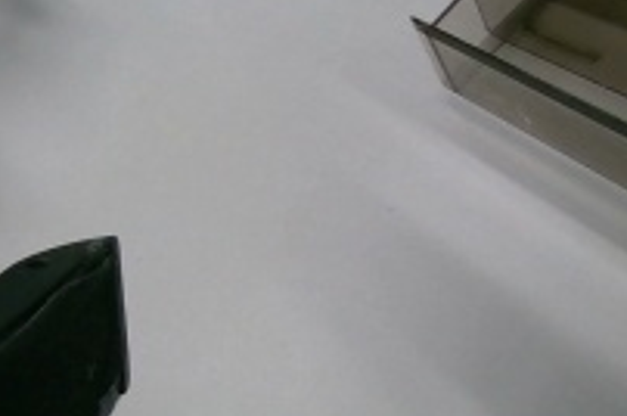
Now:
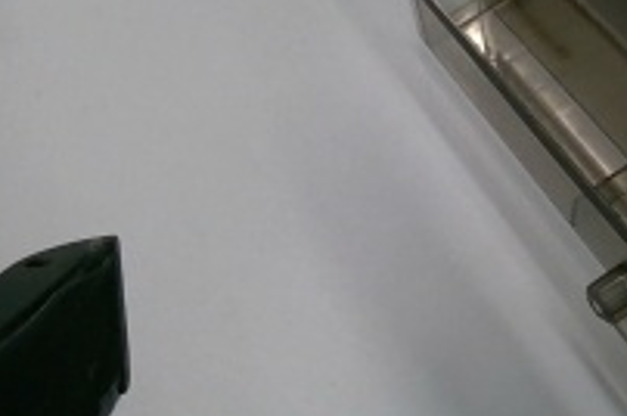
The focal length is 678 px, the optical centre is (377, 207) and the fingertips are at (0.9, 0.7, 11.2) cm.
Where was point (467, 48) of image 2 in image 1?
[498, 74]
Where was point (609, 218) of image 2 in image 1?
out of view
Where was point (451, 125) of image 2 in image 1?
[506, 157]
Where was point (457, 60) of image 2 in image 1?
[496, 86]
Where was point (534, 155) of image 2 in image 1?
[605, 149]
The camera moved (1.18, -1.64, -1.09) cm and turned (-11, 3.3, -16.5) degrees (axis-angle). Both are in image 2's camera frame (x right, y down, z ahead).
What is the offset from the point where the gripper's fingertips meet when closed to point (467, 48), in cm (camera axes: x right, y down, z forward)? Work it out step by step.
Same point in image 1: (498, 74)
Lens distortion: small
With the camera's turn undone = (498, 74) rotated by (11, -3.3, 16.5) degrees = (517, -27)
Shift in y = -27 - 48 = -75 px
Pixels from centre = -27 - 207 = -234 px
Depth = (focal length × move down - pixels from centre × move ahead) / shift = (678 × (-1.64) - (-234) × (-1.09)) / (-75) = (-1111.92 - 255.06) / (-75) = -1366.98 / (-75) = 18.2 cm
Right of the camera = (x - centre x) × depth / focal length = (467 - 377) × 18.2 / 678 = 2.4 cm
Down from the camera = (y - centre y) × depth / focal length = (48 - 207) × 18.2 / 678 = -4.3 cm
Offset = (right, down, depth) - fingertips = (2.4, -4.3, 18.2) - (0.9, 0.7, 11.2) = (1.5, -5.0, 7.0) cm
If I closed now, would that point be between the fingertips? no
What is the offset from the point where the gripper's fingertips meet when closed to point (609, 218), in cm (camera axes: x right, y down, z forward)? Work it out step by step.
Same point in image 1: out of view, so can't triangulate
Depth ≈ 16.3 cm
Right of the camera = (x - centre x) × depth / focal length = (609 - 377) × 16.3 / 678 = 5.6 cm
Down from the camera = (y - centre y) × depth / focal length = (218 - 207) × 16.3 / 678 = 0.3 cm
Offset = (right, down, depth) - fingertips = (5.6, 0.3, 16.3) - (0.9, 0.7, 11.2) = (4.7, -0.4, 5.1) cm
If I closed now, would that point be between the fingertips? no
